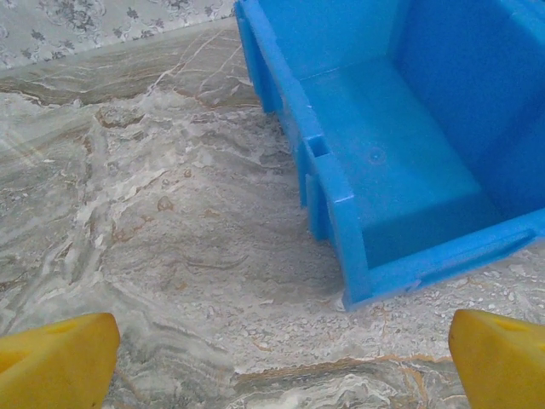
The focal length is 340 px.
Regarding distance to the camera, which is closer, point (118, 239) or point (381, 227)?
point (381, 227)

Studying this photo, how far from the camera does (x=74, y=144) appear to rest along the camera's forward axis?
330 mm

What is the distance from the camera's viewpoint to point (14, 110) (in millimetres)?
362

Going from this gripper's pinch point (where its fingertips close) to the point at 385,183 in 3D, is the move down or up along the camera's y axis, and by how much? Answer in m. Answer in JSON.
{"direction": "up", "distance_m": 0.052}

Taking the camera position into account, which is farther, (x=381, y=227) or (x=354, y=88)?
(x=354, y=88)

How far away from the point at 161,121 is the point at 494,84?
28.3 cm

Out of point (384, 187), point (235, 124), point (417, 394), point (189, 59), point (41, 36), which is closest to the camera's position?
point (417, 394)

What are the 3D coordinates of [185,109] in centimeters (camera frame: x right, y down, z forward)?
(-9.2, -9.6, 33.6)

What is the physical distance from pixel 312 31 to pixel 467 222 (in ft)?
0.666

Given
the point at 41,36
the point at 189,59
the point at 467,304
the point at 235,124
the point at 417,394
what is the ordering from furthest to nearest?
1. the point at 41,36
2. the point at 189,59
3. the point at 235,124
4. the point at 467,304
5. the point at 417,394

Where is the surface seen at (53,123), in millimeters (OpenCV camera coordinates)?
(-234, -85, 346)

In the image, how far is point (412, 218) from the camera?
25.7 centimetres

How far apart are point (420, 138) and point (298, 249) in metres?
0.145

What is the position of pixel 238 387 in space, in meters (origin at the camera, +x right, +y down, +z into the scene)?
(-0.025, 0.120, 0.218)

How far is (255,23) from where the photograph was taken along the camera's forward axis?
0.693 ft

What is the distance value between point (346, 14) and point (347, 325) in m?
0.253

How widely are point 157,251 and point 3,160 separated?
204 mm

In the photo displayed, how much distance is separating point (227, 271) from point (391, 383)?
0.440 ft

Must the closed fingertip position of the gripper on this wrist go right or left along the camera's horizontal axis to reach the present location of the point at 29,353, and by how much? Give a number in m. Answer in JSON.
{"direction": "left", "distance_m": 0.053}

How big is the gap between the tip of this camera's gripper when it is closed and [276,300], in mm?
152

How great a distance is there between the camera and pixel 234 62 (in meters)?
0.360

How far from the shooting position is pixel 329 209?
15.9 cm

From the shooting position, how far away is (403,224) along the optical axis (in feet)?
0.838

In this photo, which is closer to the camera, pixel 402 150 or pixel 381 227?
pixel 381 227

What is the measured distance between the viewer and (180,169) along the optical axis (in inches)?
11.91

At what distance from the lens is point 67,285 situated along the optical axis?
263mm

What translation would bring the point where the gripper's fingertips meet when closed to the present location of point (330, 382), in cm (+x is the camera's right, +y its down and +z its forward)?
(3.4, 7.9, 12.1)
